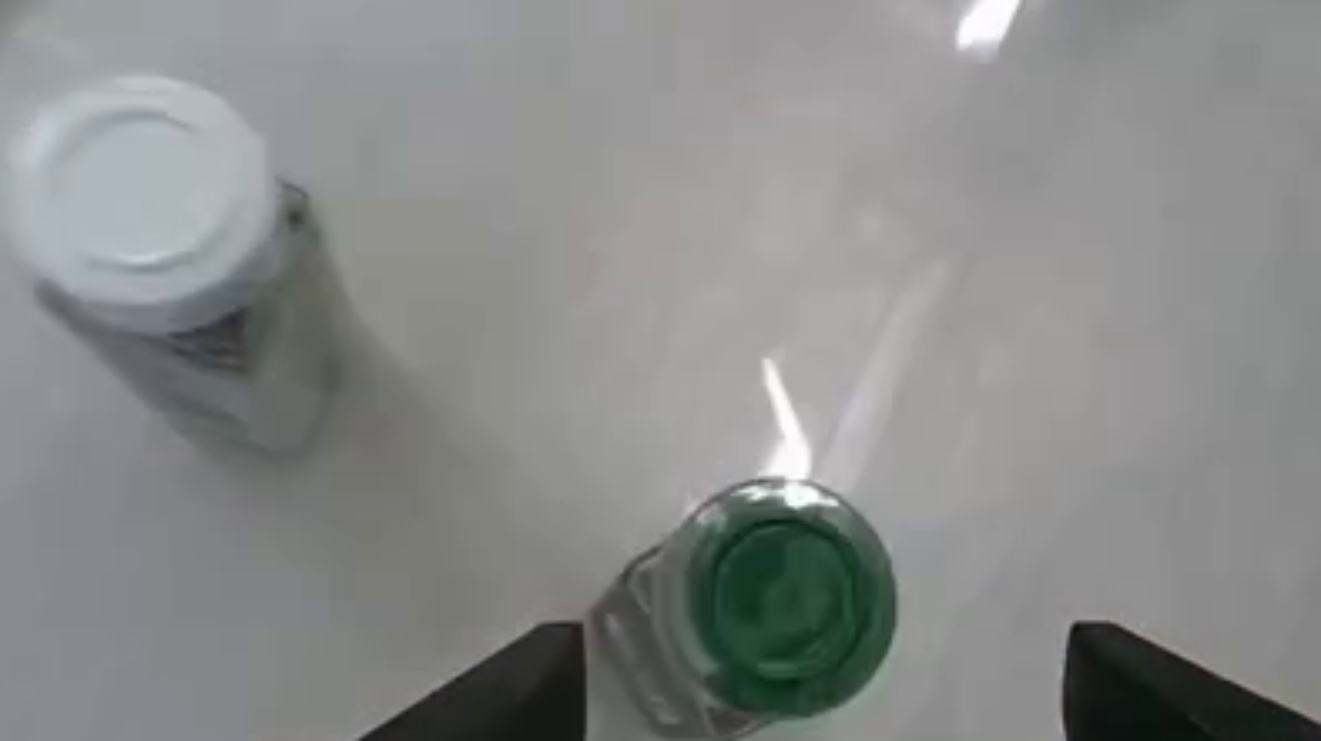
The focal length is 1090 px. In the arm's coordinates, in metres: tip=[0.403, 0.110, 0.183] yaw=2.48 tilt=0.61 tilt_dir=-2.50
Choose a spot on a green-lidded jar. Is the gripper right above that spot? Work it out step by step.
Green-lidded jar: pixel (742, 618)
Going straight down, the gripper lands at: (653, 725)
Offset right in the picture ≈ 0.004 m
Offset up in the picture ≈ 0.014 m
Picture right, in the arm's axes = (cos(yaw), sin(yaw)) = (cos(2.48), sin(2.48)) = (-0.789, 0.614)
Picture up, in the arm's axes = (-sin(yaw), cos(yaw)) = (-0.614, -0.789)
Move = offset right × picture right + offset up × picture up = 0.004 × (-0.789, 0.614) + 0.014 × (-0.614, -0.789) = (-0.012, -0.009) m
Target = tip + move = (0.403, 0.110) + (-0.012, -0.009) = (0.391, 0.101) m
Distance to move = √((-0.012)² + (-0.009)²) = 0.015 m
Lined up (within 0.02 m)? 0.015 < 0.02, so yes
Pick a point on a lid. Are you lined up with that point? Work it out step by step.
Lid: pixel (139, 159)
Going straight down, the gripper lands at: (653, 725)
Offset right in the picture ≈ -0.102 m
Offset up in the picture ≈ 0.093 m
Picture right, in the arm's axes = (cos(yaw), sin(yaw)) = (cos(2.48), sin(2.48)) = (-0.789, 0.614)
Picture up, in the arm's axes = (-sin(yaw), cos(yaw)) = (-0.614, -0.789)
Move = offset right × picture right + offset up × picture up = -0.102 × (-0.789, 0.614) + 0.093 × (-0.614, -0.789) = (0.023, -0.136) m
Target = tip + move = (0.403, 0.110) + (0.023, -0.136) = (0.426, -0.026) m
Distance to move = √(0.023² + (-0.136)²) = 0.138 m
Lined up (within 0.02 m)? 0.138 ≥ 0.02, so no
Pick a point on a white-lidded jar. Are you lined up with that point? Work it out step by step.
White-lidded jar: pixel (162, 226)
Going straight down, the gripper lands at: (653, 725)
Offset right in the picture ≈ -0.097 m
Offset up in the picture ≈ 0.081 m
Picture right, in the arm's axes = (cos(yaw), sin(yaw)) = (cos(2.48), sin(2.48)) = (-0.789, 0.614)
Picture up, in the arm's axes = (-sin(yaw), cos(yaw)) = (-0.614, -0.789)
Move = offset right × picture right + offset up × picture up = -0.097 × (-0.789, 0.614) + 0.081 × (-0.614, -0.789) = (0.027, -0.123) m
Target = tip + move = (0.403, 0.110) + (0.027, -0.123) = (0.430, -0.013) m
Distance to move = √(0.027² + (-0.123)²) = 0.126 m
Lined up (within 0.02 m)? 0.126 ≥ 0.02, so no
